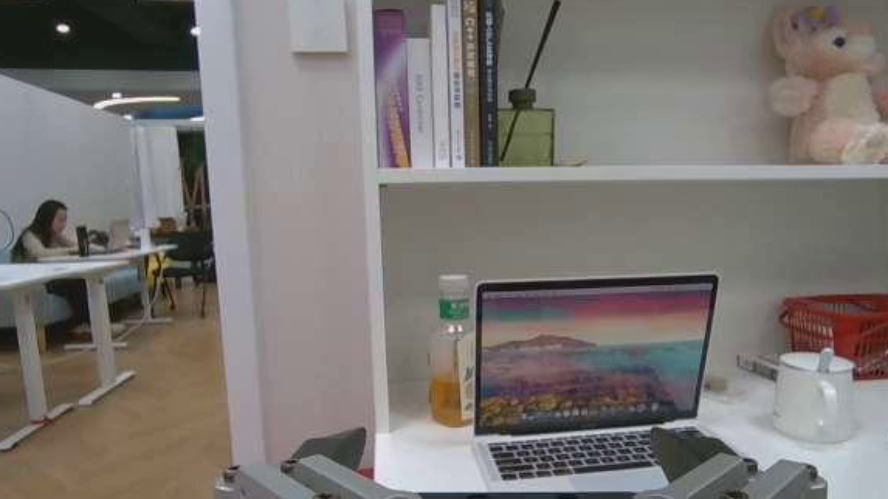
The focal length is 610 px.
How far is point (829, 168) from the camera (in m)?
0.844
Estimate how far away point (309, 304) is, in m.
1.020
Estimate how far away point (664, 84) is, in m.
1.039
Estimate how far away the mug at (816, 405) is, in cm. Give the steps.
Actual span ≈ 11.0 cm
Opposite edges: (814, 440), (819, 353)
Span in pixels = √((819 - 814)² + (440 - 353)²) = 87 px
Distance from the camera = focal length · actual span / span in pixels = 610 · 11.0 / 87 = 77.1 cm
